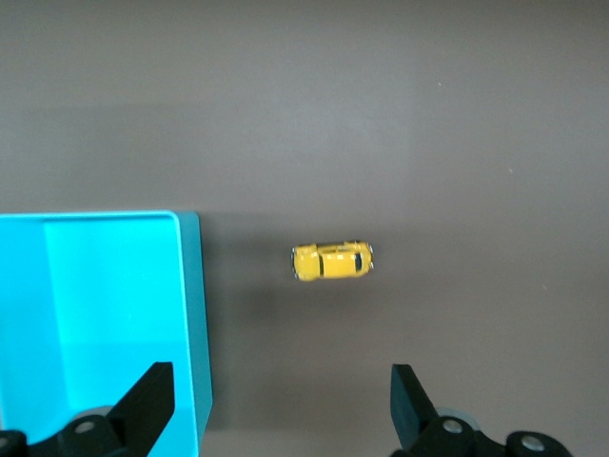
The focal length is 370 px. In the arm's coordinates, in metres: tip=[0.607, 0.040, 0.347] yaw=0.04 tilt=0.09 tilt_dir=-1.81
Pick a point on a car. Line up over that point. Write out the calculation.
Car: pixel (343, 259)
Where the gripper would land: (306, 231)
Gap right in the picture ≈ 0.050 m
Gap up in the picture ≈ -0.032 m
Picture right, in the arm's axes = (cos(yaw), sin(yaw)) = (cos(0.04), sin(0.04)) = (0.999, 0.040)
Picture up, in the arm's axes = (-sin(yaw), cos(yaw)) = (-0.040, 0.999)
Move = gap right * picture right + gap up * picture up = 0.050 * (0.999, 0.040) + (-0.032) * (-0.040, 0.999) = (0.051, -0.030) m
Target = tip + move = (0.607, 0.040) + (0.051, -0.030) = (0.658, 0.010) m
Length of the move = sqrt(0.051^2 + (-0.030)^2) = 0.059 m
Lined up to begin with (within 0.02 m)? 0.059 >= 0.02, so no
